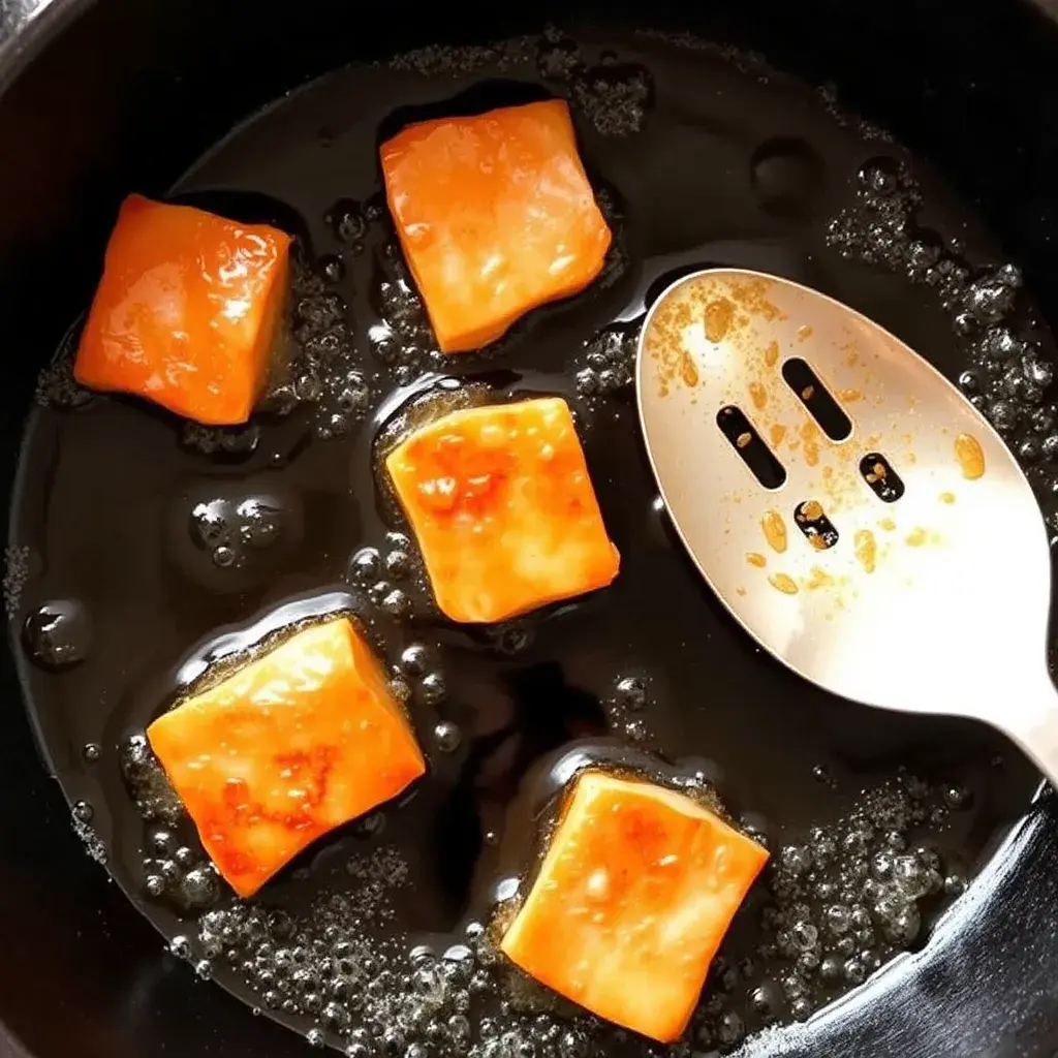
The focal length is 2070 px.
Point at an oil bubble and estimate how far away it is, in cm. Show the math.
Location: (58, 633)
Edge pixels: (38, 664), (80, 602)
Size in the image = √((80 - 38)² + (664 - 602)²) = 75 px
Physical size ≈ 1.3 cm
Depth = focal length · physical size / size in the image = 2070 · 1.3 / 75 = 35.9 cm
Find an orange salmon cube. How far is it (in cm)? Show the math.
Location: (287, 750)
Edge pixels: (195, 825), (384, 674)
Size in the image = √((384 - 195)² + (825 - 674)²) = 242 px
Physical size ≈ 4.0 cm
Depth = focal length · physical size / size in the image = 2070 · 4.0 / 242 = 34.2 cm
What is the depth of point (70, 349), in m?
0.357
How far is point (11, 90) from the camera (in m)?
0.316
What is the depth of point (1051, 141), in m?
0.340
